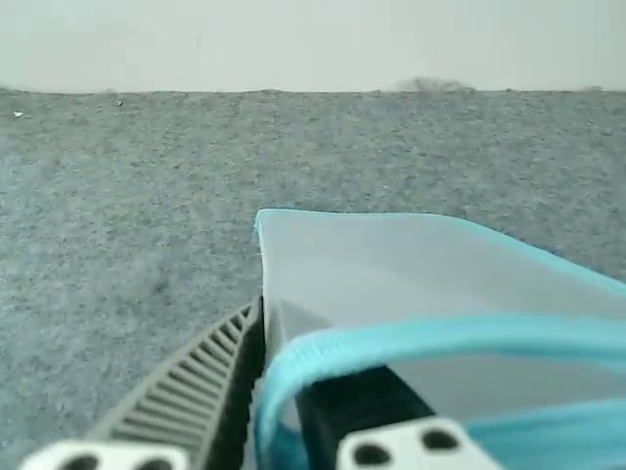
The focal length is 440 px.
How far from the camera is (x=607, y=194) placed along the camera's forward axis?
30.0 centimetres

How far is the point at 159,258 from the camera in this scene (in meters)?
0.280

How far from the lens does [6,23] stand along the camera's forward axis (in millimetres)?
402

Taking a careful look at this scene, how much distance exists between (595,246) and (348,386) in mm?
243

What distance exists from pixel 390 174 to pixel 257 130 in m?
0.122

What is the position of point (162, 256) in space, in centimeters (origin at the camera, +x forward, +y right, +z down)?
(28.1, -9.4, 1.2)

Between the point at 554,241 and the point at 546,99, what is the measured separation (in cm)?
17.6

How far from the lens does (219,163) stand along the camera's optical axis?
0.345m

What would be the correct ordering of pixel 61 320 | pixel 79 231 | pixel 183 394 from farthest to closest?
1. pixel 79 231
2. pixel 61 320
3. pixel 183 394

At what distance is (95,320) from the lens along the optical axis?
0.824 feet

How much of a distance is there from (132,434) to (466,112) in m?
0.371

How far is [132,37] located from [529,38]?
356mm

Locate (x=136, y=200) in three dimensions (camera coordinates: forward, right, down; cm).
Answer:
(31.8, -12.6, -2.6)

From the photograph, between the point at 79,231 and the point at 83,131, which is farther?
the point at 83,131

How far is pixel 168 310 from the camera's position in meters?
0.253

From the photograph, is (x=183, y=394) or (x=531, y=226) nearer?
(x=183, y=394)

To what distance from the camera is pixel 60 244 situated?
0.293 m

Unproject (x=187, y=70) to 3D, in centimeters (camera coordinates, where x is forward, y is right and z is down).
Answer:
(41.6, -11.6, -15.6)

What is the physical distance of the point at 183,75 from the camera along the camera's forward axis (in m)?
0.419

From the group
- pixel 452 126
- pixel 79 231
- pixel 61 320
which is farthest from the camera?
pixel 452 126

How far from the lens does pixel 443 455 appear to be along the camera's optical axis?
7.0 centimetres

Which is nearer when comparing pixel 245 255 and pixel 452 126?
pixel 245 255

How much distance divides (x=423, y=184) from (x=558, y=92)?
186 mm
